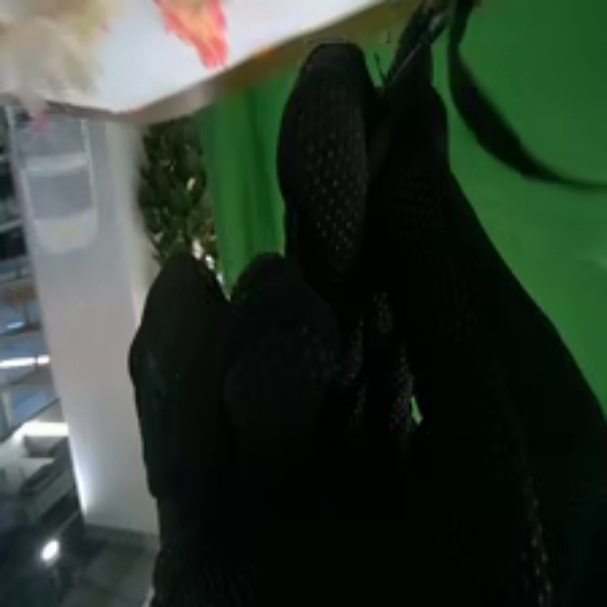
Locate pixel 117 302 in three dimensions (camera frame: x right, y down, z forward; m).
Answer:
(-1.655, 0.003, 2.669)

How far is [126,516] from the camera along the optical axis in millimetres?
2945

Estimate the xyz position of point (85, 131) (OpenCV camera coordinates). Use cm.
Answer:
(-173.1, -74.9, 237.4)

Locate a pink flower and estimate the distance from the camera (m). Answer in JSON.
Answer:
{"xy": [201, 25], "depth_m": 0.176}

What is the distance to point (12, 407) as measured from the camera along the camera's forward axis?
11.763ft

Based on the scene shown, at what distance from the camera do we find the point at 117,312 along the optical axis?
2.681m

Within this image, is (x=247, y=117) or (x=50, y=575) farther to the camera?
(x=50, y=575)

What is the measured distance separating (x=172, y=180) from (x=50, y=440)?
8.132 ft

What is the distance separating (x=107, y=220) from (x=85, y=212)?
0.165m

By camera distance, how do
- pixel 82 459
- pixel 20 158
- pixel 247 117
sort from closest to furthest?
pixel 247 117, pixel 20 158, pixel 82 459

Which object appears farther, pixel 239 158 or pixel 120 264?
pixel 120 264

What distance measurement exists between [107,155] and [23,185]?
60.4 centimetres

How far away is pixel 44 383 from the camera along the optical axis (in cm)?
349.1

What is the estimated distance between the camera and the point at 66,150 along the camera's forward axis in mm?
2348

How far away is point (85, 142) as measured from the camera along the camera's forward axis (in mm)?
2366

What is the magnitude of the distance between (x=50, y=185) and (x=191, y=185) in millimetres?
1045

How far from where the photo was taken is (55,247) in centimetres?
244.4

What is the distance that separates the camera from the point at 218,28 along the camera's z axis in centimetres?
17.9
